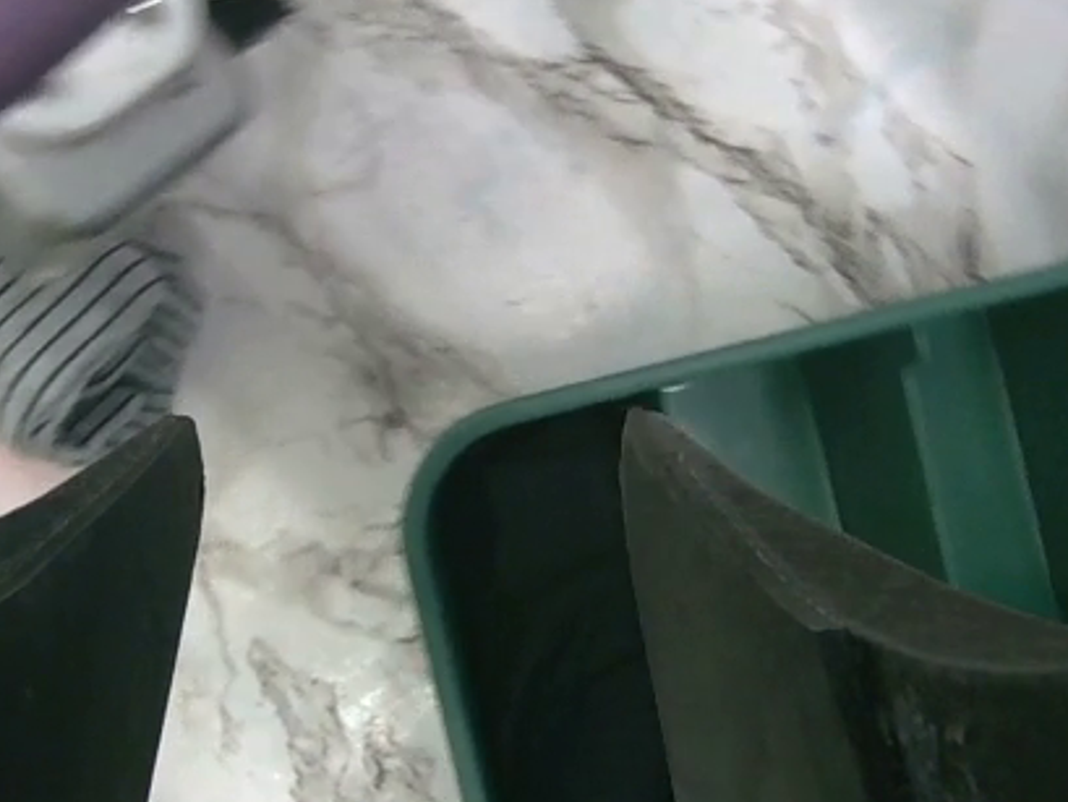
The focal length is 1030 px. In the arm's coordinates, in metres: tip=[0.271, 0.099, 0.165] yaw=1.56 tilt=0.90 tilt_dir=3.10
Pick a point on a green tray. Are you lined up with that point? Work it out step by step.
Green tray: pixel (863, 390)
Spot straight below the gripper: (405, 387)
Gap right in the image ≈ 0.123 m
Gap up in the image ≈ 0.000 m
Image right, in the arm's axes = (cos(yaw), sin(yaw)) = (cos(1.56), sin(1.56)) = (0.011, 1.000)
Image up, in the arm's axes = (-sin(yaw), cos(yaw)) = (-1.000, 0.011)
Move = gap right * image right + gap up * image up = 0.123 * (0.011, 1.000) + 0.000 * (-1.000, 0.011) = (0.001, 0.123) m
New position = tip + move = (0.271, 0.099) + (0.001, 0.123) = (0.272, 0.222) m
Length of the move = sqrt(0.001^2 + 0.123^2) = 0.123 m
Lined up (within 0.02 m)? 0.123 >= 0.02, so no
